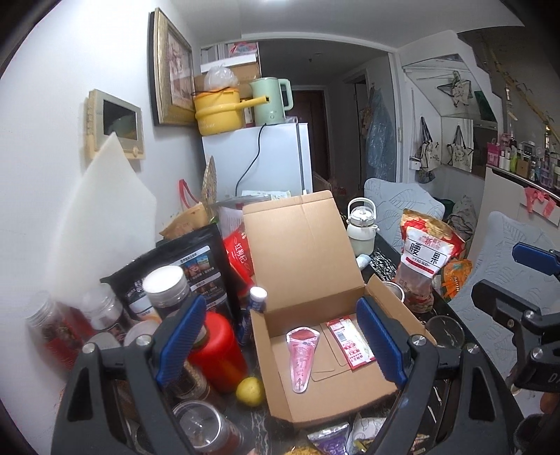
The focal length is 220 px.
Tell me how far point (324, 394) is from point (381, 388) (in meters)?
0.112

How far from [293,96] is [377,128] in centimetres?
211.0

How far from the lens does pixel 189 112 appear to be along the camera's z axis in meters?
0.781

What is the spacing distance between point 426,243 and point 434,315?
198 mm

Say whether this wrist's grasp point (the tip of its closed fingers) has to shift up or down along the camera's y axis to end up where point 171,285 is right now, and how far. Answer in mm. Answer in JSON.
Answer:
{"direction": "down", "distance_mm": 22}

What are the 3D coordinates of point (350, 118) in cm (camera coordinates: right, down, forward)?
(110.0, -182.1, 282.7)

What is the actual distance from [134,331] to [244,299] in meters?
0.263

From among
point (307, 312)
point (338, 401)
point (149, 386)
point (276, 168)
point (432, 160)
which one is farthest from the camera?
point (432, 160)

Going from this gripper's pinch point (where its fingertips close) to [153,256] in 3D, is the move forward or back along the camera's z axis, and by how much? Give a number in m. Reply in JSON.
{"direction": "forward", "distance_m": 0.178}

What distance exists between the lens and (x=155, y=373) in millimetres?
57

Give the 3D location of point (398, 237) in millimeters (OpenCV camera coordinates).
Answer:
(473, 2, 761)

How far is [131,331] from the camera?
0.643 ft

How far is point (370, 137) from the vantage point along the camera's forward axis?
1.940 m

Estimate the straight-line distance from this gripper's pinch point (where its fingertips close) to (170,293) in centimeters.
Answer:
15.8

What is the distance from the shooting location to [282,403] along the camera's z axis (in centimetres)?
23.5

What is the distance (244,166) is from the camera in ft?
3.222

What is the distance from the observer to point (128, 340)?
0.603 ft

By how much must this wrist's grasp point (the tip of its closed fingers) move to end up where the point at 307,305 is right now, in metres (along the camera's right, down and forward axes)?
(0.060, 0.110, 0.302)

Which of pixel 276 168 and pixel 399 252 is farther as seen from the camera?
pixel 276 168

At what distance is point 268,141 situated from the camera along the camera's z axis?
3.095 ft

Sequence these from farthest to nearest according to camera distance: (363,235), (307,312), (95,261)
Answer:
(363,235) → (307,312) → (95,261)

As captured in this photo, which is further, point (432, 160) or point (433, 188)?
point (433, 188)

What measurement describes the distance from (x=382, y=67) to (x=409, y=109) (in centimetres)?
52.9

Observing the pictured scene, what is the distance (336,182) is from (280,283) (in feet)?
11.758

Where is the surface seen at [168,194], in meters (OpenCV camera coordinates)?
(-0.397, -0.151, 0.688)

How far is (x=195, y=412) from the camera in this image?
21.7cm

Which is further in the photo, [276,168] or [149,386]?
[276,168]
